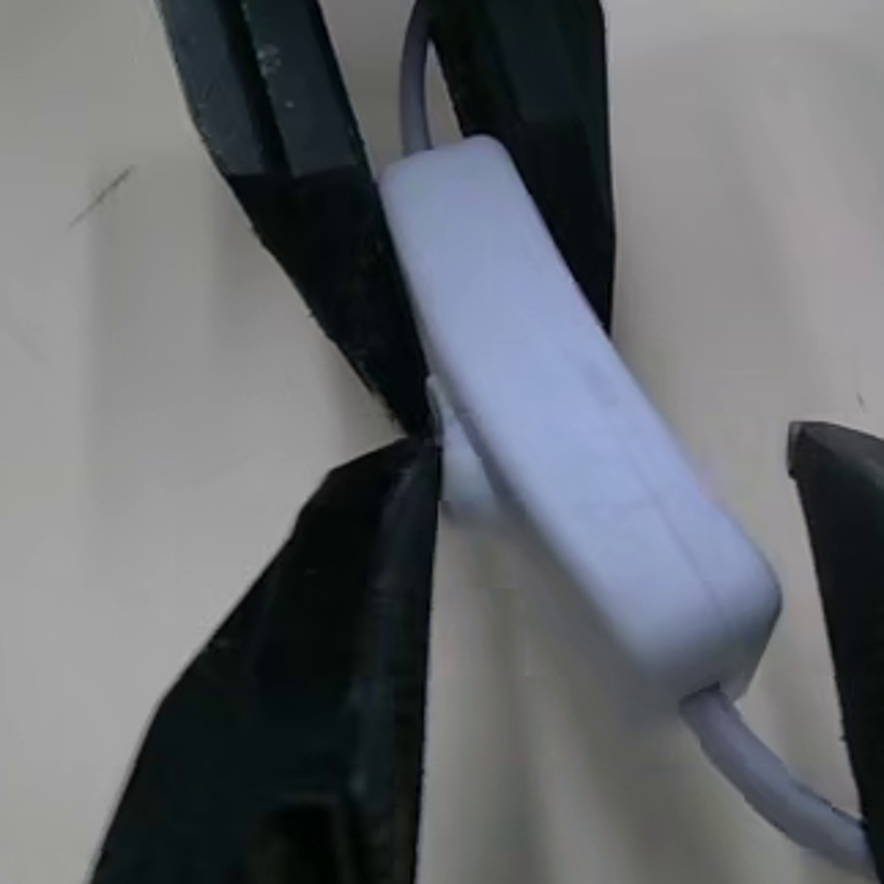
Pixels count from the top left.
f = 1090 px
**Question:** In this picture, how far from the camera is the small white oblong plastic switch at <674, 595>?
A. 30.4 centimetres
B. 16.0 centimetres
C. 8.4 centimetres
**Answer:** C

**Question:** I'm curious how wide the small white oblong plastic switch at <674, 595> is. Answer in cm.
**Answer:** 1.5 centimetres

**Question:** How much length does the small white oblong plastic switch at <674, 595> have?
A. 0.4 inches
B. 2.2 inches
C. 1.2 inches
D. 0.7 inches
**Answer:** B

